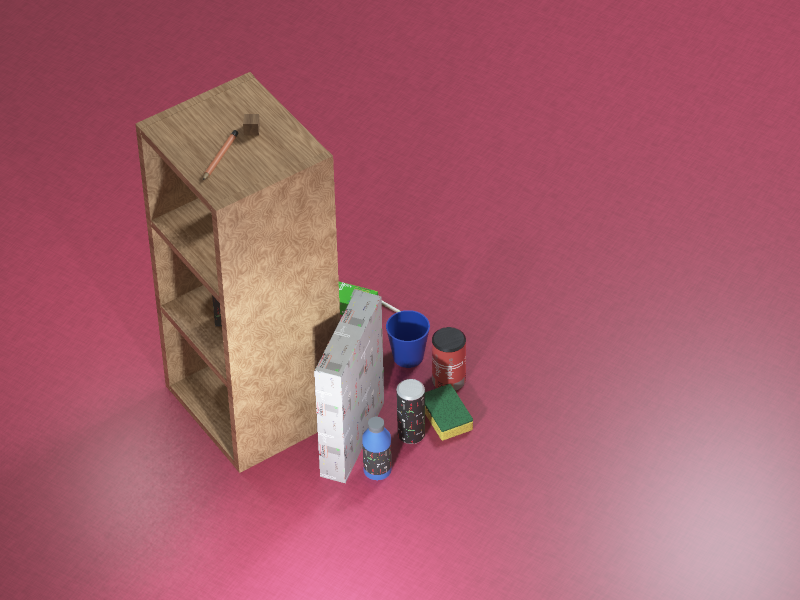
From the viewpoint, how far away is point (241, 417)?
4.87 m

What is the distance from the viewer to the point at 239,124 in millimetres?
4621

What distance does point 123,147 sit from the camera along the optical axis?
5602mm

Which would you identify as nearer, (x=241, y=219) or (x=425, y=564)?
(x=241, y=219)

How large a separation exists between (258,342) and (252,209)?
0.33 m

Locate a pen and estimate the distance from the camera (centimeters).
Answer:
[220,154], 455.2 centimeters

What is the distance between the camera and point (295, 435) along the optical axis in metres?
5.00

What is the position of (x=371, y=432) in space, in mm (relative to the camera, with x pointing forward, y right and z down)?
(4876, -53, 247)

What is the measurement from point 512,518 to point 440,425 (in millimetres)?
245

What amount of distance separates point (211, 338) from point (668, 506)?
2.982ft

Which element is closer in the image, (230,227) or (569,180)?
(230,227)

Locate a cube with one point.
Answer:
(251, 124)

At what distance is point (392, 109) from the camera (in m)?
5.67

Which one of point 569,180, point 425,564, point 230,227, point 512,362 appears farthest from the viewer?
point 569,180

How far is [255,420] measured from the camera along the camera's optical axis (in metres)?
4.90

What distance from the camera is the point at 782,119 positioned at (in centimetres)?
563.6

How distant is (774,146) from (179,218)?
1.45 m

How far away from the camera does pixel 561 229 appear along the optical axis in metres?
5.41

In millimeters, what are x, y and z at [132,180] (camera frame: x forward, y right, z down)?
(5530, -564, -252)
